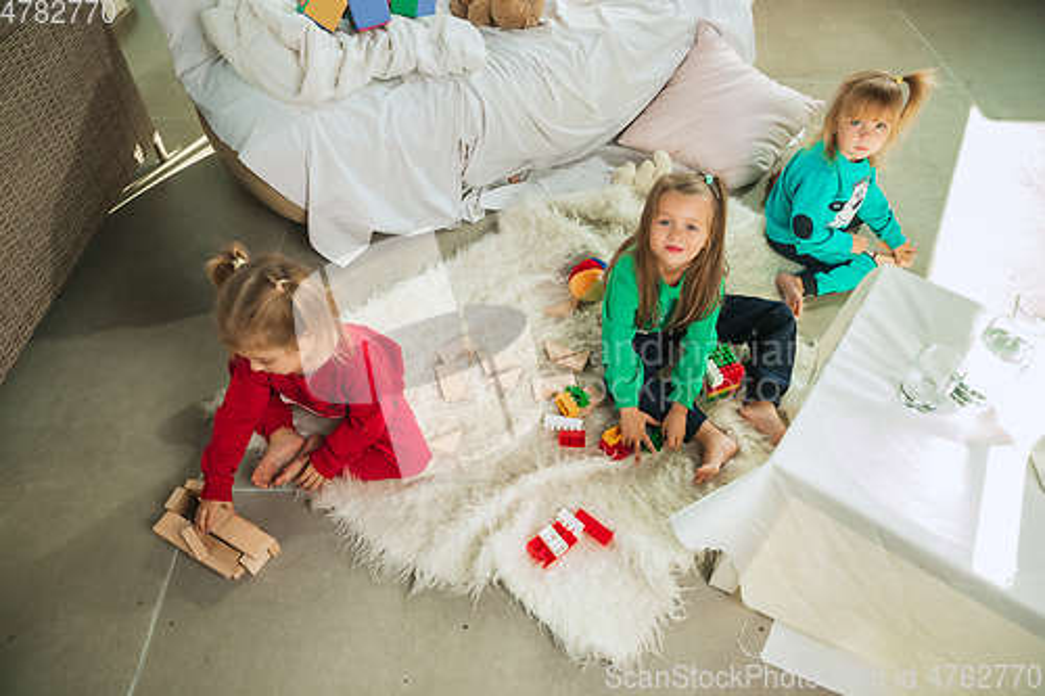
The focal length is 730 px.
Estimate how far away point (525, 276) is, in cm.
194.8
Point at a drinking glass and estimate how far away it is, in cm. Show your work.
Location: (931, 377)
Opposite edges: (908, 406), (951, 350)
Apparent size = √((951 − 908)² + (406 − 350)²) = 71 px
True size ≈ 10.9 cm
Distance from the camera = focal length × true size / apparent size = 730 × 10.9 / 71 = 112.1 cm
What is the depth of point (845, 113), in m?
1.726
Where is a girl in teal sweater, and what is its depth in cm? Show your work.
Location: (686, 325)
Opposite edges: (667, 176), (707, 479)
Apparent size = √((707 − 667)² + (479 − 176)²) = 306 px
True size ≈ 65.1 cm
Distance from the camera = focal length × true size / apparent size = 730 × 65.1 / 306 = 155.3 cm
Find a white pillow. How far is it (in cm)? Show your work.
Location: (722, 116)
Opposite edges: (642, 113), (814, 116)
Apparent size = √((814 − 642)² + (116 − 113)²) = 172 px
True size ≈ 51.8 cm
Distance from the camera = focal length × true size / apparent size = 730 × 51.8 / 172 = 219.8 cm
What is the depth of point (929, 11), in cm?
308.0
